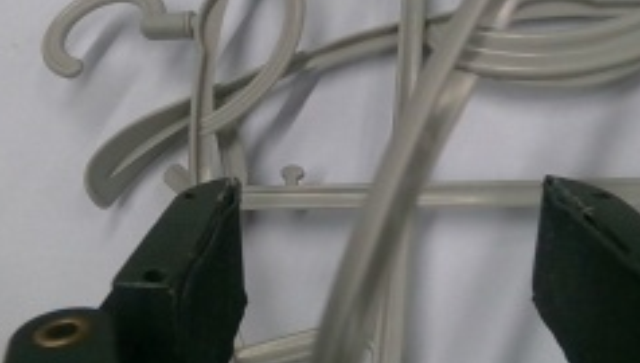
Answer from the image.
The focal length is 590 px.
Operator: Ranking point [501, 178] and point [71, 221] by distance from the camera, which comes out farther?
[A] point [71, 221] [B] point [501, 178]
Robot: A
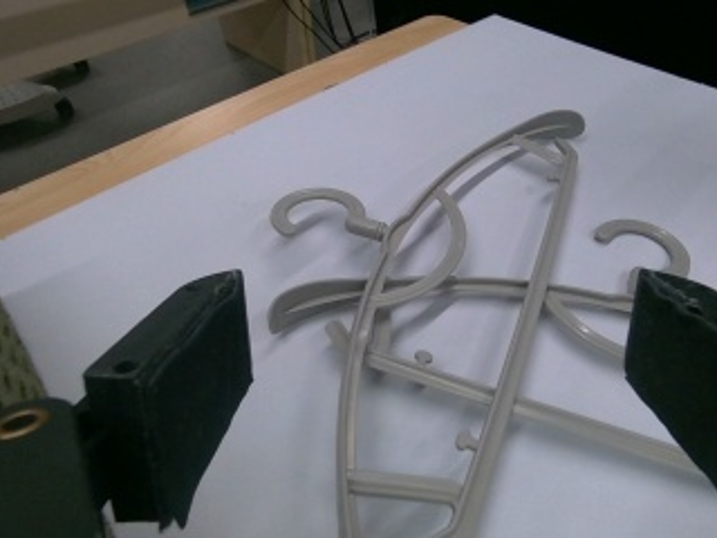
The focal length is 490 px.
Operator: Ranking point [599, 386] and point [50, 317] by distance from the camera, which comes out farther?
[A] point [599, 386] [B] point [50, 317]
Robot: B
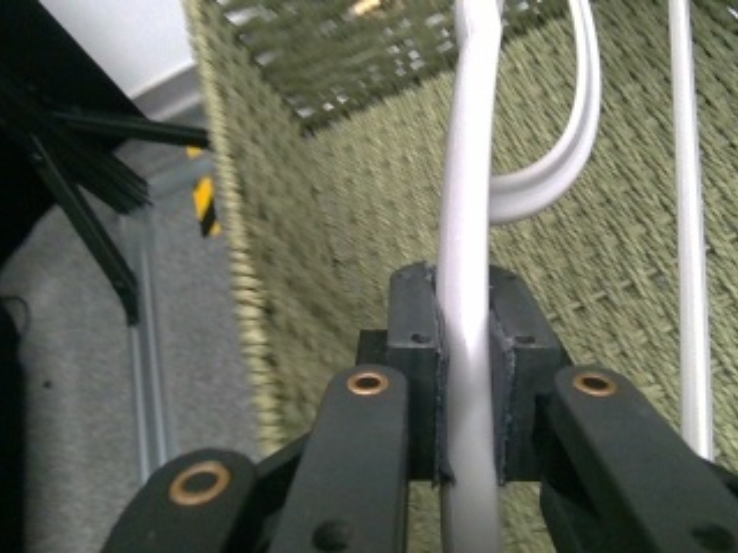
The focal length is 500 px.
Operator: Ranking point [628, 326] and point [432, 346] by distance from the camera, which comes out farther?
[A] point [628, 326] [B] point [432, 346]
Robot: A
